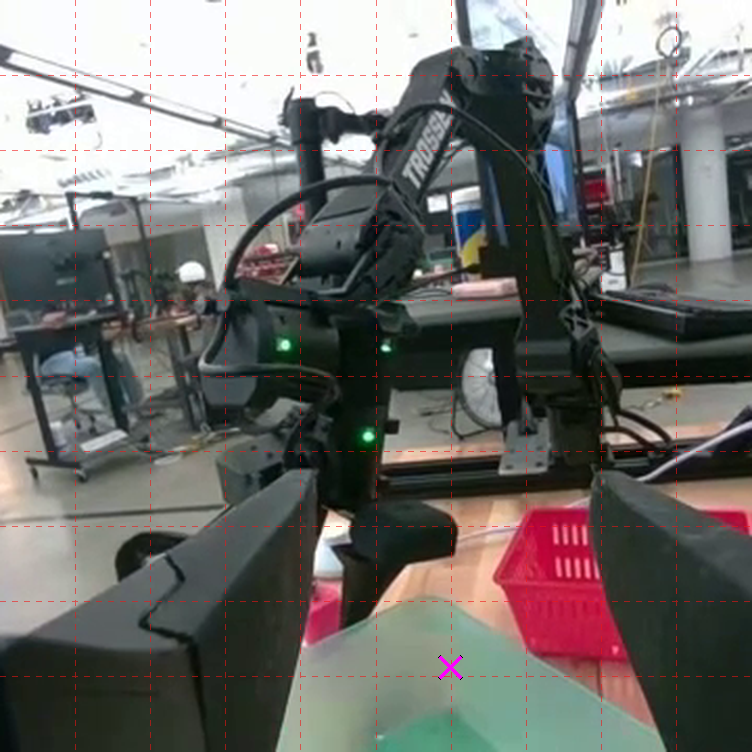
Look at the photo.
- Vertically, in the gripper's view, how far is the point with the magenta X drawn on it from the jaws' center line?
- Down by 230 millimetres
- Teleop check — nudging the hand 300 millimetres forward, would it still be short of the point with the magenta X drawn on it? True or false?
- False
